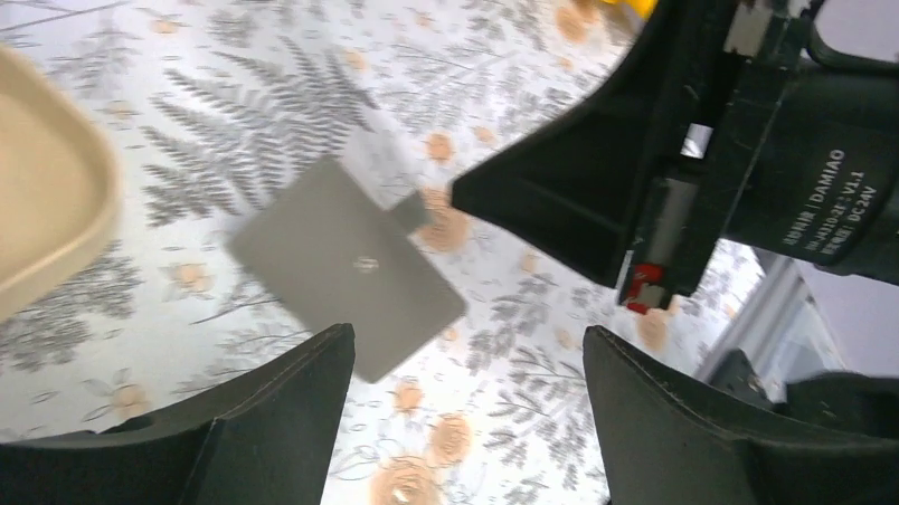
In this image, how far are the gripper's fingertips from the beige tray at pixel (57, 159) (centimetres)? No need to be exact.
About 21 centimeters from the beige tray.
